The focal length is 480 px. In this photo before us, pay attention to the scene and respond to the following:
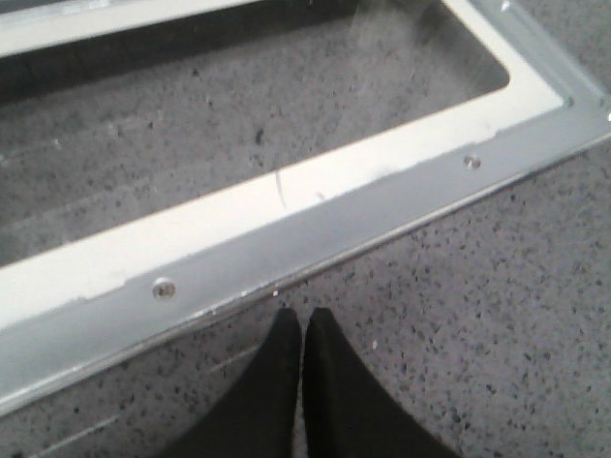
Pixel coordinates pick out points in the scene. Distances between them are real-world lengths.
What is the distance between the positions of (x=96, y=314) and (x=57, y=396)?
0.043 metres

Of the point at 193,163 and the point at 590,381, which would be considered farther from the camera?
the point at 193,163

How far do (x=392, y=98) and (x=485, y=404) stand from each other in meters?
0.146

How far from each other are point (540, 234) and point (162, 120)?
176 millimetres

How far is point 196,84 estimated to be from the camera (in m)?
0.231

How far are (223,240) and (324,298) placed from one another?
0.051 metres

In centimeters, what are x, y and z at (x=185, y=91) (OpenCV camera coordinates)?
(-5.8, -6.6, 22.9)

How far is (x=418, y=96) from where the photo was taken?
0.241 meters

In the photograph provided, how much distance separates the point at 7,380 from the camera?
128 millimetres

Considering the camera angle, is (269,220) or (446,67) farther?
(446,67)

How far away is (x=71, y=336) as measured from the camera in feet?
0.444

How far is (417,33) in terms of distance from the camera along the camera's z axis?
264 millimetres

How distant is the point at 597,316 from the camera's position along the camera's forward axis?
0.192m

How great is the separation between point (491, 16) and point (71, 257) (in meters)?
0.206

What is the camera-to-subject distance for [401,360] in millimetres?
176

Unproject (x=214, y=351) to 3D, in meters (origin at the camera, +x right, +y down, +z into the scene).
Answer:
(-0.032, 0.043, 0.172)

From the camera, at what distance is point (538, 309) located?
7.53 inches

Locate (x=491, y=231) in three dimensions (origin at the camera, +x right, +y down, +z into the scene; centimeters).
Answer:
(8.0, 0.1, 20.7)

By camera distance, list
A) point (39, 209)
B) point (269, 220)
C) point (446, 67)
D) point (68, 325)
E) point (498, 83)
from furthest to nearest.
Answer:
point (446, 67) > point (498, 83) > point (39, 209) > point (269, 220) > point (68, 325)

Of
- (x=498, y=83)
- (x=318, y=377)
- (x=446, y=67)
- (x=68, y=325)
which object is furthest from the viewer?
(x=446, y=67)

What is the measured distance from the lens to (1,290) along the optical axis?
0.458 ft

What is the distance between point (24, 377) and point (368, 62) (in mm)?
207

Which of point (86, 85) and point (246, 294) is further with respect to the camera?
point (86, 85)
